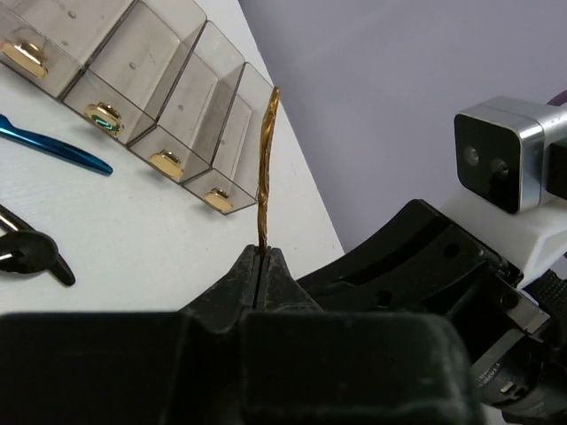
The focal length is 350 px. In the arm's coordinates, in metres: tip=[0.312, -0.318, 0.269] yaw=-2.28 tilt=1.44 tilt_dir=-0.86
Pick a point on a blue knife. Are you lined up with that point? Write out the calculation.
Blue knife: at (67, 152)
Where the gripper would land if it went straight down: (42, 322)
Gap right in the picture ≈ -0.028 m (measured in the arm's xy plane; from this camera angle, the point appears right of the landing spot)
Gap up in the picture ≈ 0.160 m
Picture right, in the arm's axes = (cos(yaw), sin(yaw)) = (cos(-2.28), sin(-2.28)) = (-0.651, -0.759)
Picture up, in the arm's axes = (-sin(yaw), cos(yaw)) = (0.759, -0.651)
Move = gap right × picture right + gap up × picture up = -0.028 × (-0.651, -0.759) + 0.160 × (0.759, -0.651) = (0.140, -0.083) m
Target = tip + move = (0.312, -0.318) + (0.140, -0.083) = (0.452, -0.401) m
Distance to move = √(0.140² + (-0.083)²) = 0.163 m
Lined up (within 0.02 m)? 0.163 ≥ 0.02, so no
